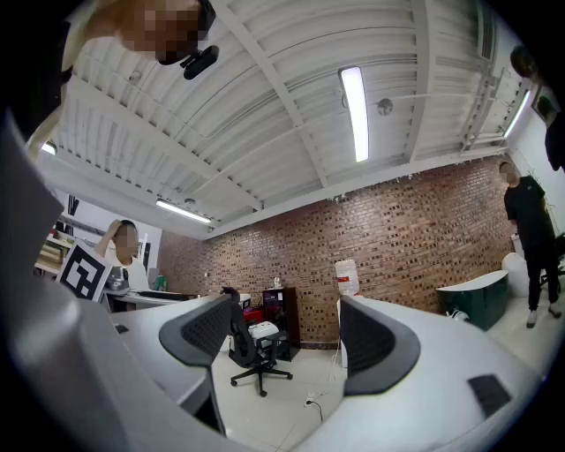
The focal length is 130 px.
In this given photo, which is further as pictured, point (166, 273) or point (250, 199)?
point (166, 273)

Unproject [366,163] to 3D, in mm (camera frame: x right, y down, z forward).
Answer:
(1542, -1202, 2122)

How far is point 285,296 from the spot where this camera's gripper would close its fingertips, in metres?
1.906

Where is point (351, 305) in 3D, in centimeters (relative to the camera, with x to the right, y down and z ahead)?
(5.0, 5.8, 8.5)

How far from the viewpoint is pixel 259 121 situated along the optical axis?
53.66 inches

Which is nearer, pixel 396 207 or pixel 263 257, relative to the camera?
pixel 396 207

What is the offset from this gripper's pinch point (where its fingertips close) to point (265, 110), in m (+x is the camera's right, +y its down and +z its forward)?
(-0.215, -1.414, 1.139)

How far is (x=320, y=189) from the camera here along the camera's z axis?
2.433 meters

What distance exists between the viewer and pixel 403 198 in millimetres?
1706

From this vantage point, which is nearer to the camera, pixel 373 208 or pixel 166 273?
pixel 373 208

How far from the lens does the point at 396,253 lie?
1569mm

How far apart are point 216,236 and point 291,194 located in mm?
2363

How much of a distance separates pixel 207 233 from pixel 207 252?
0.599 metres

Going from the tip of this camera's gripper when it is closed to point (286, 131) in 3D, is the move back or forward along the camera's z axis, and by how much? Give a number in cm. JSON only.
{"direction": "forward", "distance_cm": 141.5}

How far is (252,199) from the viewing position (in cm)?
276.6

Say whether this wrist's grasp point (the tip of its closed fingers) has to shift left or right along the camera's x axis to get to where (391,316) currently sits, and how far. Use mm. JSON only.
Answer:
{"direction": "right", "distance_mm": 70}

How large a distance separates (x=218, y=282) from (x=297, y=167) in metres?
3.112

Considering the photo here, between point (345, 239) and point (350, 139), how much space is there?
1546mm

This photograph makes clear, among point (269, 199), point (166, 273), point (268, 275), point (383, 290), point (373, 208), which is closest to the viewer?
point (383, 290)

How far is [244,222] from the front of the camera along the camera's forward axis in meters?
3.083

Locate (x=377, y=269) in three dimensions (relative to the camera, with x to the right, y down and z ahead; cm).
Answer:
(133.7, 60.2, 164.4)

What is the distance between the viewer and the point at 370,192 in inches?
78.31

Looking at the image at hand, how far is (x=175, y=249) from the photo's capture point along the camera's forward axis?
4.671m

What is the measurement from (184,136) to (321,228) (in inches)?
97.25

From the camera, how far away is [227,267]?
2948 millimetres

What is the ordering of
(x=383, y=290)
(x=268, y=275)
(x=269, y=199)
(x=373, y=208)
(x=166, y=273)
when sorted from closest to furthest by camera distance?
1. (x=383, y=290)
2. (x=373, y=208)
3. (x=268, y=275)
4. (x=269, y=199)
5. (x=166, y=273)

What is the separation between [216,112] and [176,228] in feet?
9.923
